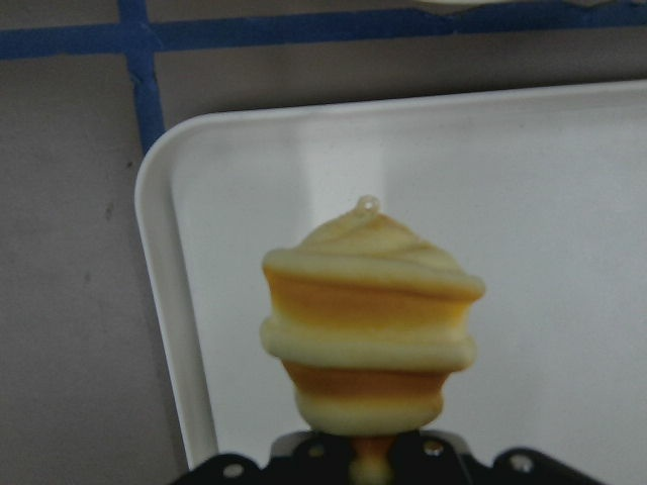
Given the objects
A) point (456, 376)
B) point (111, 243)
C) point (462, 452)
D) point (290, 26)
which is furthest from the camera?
point (456, 376)

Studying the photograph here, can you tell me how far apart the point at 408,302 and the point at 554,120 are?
11.0 cm

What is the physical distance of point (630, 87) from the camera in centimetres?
17.3

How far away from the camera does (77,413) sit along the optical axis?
0.724ft

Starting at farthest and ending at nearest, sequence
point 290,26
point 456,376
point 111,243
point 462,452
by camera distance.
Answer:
point 456,376
point 111,243
point 290,26
point 462,452

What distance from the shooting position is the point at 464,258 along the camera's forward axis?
19.9cm

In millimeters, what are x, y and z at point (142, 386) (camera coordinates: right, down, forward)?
(-85, 67, 217)

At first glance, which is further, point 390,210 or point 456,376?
point 456,376

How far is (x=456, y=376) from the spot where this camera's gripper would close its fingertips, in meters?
0.074

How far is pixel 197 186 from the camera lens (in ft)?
0.614

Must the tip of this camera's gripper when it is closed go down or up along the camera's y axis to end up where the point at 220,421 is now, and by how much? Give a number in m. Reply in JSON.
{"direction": "down", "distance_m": 0.027}

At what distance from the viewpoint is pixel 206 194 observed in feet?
0.618

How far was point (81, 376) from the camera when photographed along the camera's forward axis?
0.215 metres

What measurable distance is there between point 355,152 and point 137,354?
132 millimetres

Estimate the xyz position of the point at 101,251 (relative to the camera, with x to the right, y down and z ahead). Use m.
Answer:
(-0.094, 0.004, 0.197)

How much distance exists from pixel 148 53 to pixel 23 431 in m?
0.186

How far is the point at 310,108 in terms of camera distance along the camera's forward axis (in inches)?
6.82

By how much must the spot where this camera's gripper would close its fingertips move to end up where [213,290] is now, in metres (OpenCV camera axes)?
(-0.060, -0.037, 0.041)

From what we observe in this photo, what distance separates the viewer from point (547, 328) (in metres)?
0.210

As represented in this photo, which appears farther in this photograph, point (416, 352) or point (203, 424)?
point (203, 424)

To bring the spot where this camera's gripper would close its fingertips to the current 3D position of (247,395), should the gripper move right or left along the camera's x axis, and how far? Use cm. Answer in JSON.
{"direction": "left", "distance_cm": 4.8}

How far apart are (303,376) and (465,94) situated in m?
0.124

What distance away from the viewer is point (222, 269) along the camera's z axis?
19.8 centimetres

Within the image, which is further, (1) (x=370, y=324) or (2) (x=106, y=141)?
(2) (x=106, y=141)

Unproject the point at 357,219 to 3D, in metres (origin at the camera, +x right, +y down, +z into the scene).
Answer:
(0.010, -0.007, 0.143)

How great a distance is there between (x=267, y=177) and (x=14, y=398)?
0.524ft

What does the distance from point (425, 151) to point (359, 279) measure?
8.4 cm
